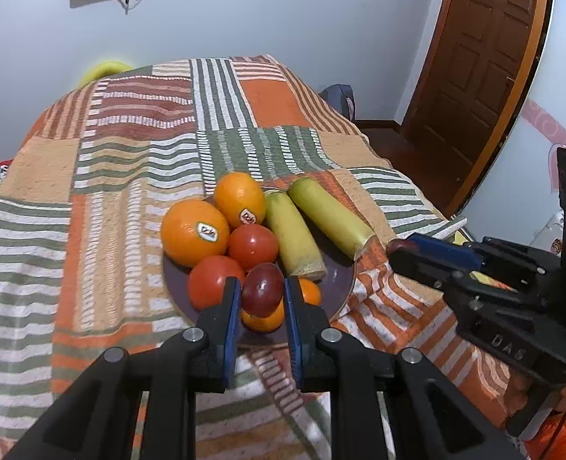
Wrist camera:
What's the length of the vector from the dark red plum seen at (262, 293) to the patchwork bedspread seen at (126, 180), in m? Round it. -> 0.30m
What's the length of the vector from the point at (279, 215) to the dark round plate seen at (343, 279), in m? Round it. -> 0.09m
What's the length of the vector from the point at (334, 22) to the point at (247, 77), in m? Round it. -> 1.12m
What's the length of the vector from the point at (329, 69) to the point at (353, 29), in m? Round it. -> 0.32m
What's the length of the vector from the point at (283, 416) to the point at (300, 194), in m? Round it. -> 0.22m
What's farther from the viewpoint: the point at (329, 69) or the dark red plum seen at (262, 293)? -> the point at (329, 69)
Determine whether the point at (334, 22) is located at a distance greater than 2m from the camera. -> no
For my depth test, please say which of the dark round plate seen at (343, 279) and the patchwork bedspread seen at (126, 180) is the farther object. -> the patchwork bedspread
